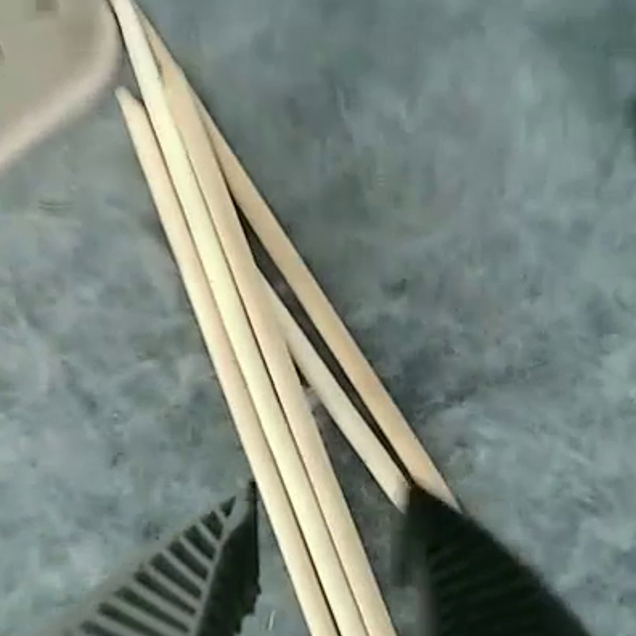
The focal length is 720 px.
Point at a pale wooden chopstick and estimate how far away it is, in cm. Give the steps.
Location: (368, 635)
Opposite edges: (249, 390), (294, 373)
Apparent span = sqrt((294 - 249)**2 + (390 - 373)**2) = 48 px
Physical span ~ 1.1 cm
Depth = focal length * physical span / apparent span = 720 * 1.1 / 48 = 16.5 cm
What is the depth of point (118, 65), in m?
0.183
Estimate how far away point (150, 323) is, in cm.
17.7
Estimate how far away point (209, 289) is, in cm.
17.2
